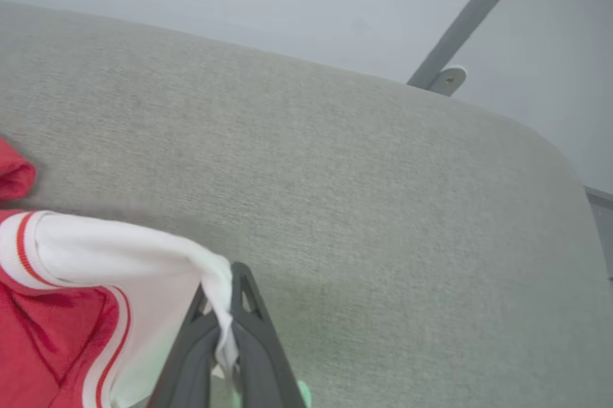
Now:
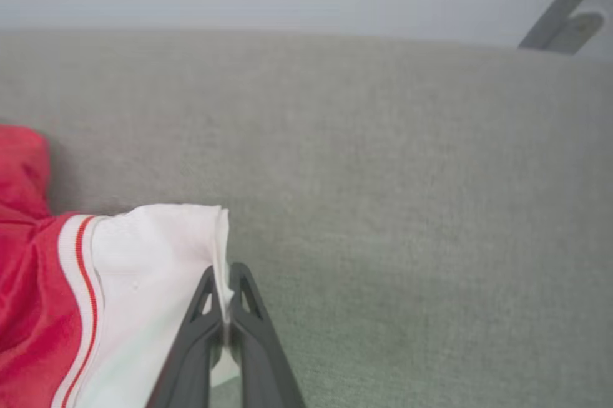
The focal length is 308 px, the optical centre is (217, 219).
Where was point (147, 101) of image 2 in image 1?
[77, 80]
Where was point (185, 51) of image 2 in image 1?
[120, 41]
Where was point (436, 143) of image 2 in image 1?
[334, 146]
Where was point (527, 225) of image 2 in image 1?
[400, 215]
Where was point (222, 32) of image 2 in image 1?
[158, 30]
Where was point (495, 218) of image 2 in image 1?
[377, 208]
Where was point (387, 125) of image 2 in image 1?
[297, 127]
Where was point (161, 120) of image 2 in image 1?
[91, 100]
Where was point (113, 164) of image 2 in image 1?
[36, 136]
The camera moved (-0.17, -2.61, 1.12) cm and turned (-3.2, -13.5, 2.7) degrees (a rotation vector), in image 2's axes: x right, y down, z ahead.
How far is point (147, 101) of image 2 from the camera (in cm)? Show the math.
Same point in image 1: (77, 80)
Lens distortion: small
Corrected for the turn = (77, 80) rotated by (3.2, 13.5, -2.7) degrees = (149, 75)
Disparity in y = 75 - 101 = -26 px
Pixels from centre = 75 - 219 = -144 px
Depth = (focal length · move down - pixels from centre · move ahead) / disparity = (308 · (-2.61) - (-144) · 1.12) / (-26) = (-803.88 - (-161.28)) / (-26) = -642.6 / (-26) = 24.7 cm
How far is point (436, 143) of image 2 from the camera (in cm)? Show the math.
Same point in image 1: (334, 146)
Lens distortion: small
Corrected for the turn = (334, 146) rotated by (3.2, 13.5, -2.7) degrees = (425, 108)
Disparity in y = 108 - 143 = -35 px
Pixels from centre = 108 - 219 = -111 px
Depth = (focal length · move down - pixels from centre · move ahead) / disparity = (308 · (-2.61) - (-111) · 1.12) / (-35) = (-803.88 - (-124.32)) / (-35) = -679.56 / (-35) = 19.4 cm
